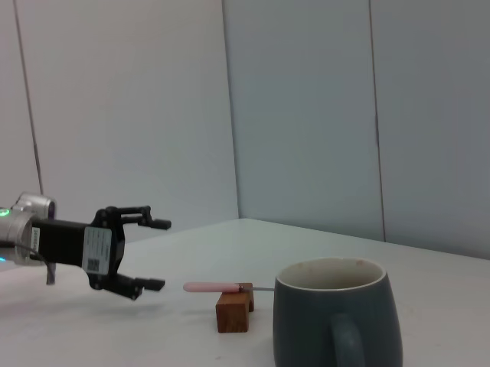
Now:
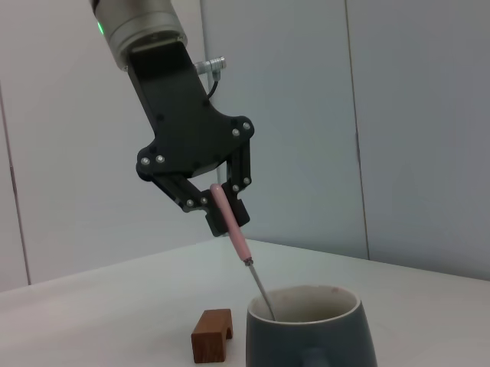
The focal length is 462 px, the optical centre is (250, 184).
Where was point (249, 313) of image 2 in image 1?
[277, 281]
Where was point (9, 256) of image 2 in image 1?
hidden
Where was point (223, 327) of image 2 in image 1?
[246, 299]
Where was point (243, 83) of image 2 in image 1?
[261, 65]
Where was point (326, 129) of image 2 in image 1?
[345, 112]
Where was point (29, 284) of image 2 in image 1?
hidden
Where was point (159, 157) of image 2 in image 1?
moved
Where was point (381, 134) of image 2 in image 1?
[401, 116]
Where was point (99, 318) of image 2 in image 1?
hidden
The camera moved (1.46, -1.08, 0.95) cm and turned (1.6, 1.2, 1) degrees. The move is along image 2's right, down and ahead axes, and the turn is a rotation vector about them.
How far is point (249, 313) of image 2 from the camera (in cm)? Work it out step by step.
Match in image 1: (277, 281)
Lens distortion: small
With the camera's turn undone = (277, 281) rotated by (-1.6, -1.2, -1) degrees = (269, 294)
Disparity in x = 269 - 249 = 20 px
Pixels from centre = 269 - 250 = 19 px
Depth = (focal length · move right - pixels from centre · move ahead) / disparity = (462 · 1.46 - 19 · 0.95) / 20 = (674.52 - 18.05) / 20 = 656.47 / 20 = 32.8 cm
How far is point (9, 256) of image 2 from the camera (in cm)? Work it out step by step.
Match in image 1: hidden, so can't triangulate
Estimated depth ≈ 78.8 cm
